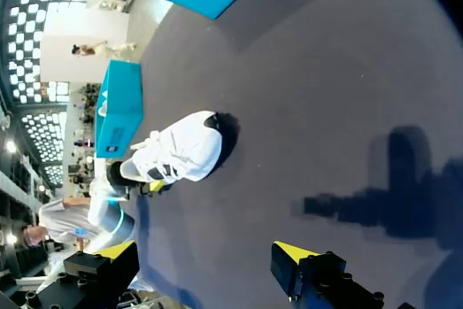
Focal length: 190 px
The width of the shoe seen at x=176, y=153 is 9.8 centimetres.
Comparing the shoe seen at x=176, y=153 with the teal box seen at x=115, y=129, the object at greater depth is the teal box.
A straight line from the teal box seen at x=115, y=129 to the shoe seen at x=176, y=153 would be 45.3 centimetres long.
